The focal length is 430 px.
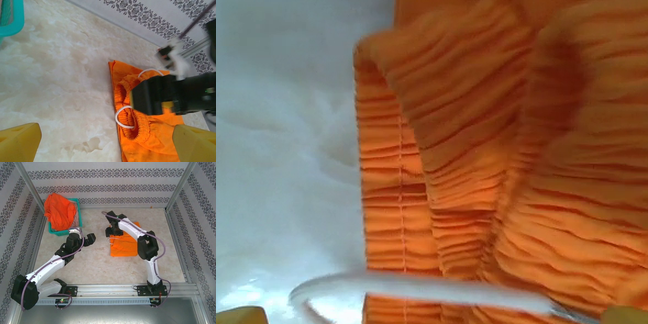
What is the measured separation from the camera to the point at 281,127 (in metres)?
0.15

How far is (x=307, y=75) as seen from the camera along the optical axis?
0.15 metres

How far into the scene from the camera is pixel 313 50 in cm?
14.8

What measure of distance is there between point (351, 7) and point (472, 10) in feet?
0.16

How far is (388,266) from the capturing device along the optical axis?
5.83 inches

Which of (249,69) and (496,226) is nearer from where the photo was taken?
(496,226)

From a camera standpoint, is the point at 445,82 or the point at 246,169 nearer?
the point at 445,82

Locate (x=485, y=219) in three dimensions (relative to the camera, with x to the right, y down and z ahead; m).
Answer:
(0.017, 0.018, 0.135)

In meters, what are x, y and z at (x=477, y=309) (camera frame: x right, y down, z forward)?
(0.013, 0.044, 0.129)

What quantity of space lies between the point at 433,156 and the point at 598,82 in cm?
4.4

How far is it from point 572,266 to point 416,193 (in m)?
0.05

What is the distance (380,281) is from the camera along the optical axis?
127 mm

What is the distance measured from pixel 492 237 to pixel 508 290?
0.02 m

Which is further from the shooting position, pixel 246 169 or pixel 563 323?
pixel 246 169

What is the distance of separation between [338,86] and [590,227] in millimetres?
94

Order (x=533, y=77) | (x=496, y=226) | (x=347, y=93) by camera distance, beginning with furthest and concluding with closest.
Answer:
(x=347, y=93)
(x=496, y=226)
(x=533, y=77)

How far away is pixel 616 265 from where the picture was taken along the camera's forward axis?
0.12m

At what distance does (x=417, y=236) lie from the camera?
14.5 centimetres

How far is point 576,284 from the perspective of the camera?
120 millimetres

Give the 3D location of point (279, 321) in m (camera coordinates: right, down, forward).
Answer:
(-0.061, 0.064, 0.172)

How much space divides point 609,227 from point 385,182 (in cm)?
6.9

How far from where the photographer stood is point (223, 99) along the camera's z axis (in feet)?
0.50

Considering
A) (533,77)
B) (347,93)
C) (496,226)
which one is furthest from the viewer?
(347,93)
